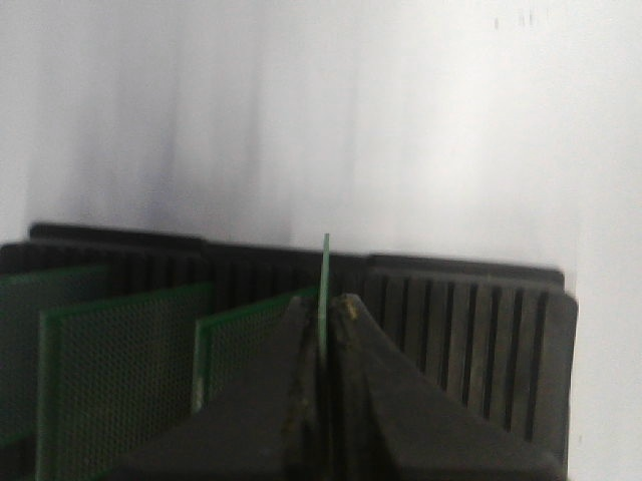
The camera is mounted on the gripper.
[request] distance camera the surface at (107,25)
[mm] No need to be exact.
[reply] Roughly 265mm.
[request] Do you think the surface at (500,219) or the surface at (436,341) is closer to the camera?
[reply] The surface at (436,341) sits closer.
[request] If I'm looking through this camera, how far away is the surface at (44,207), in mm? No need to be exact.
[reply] Roughly 264mm.
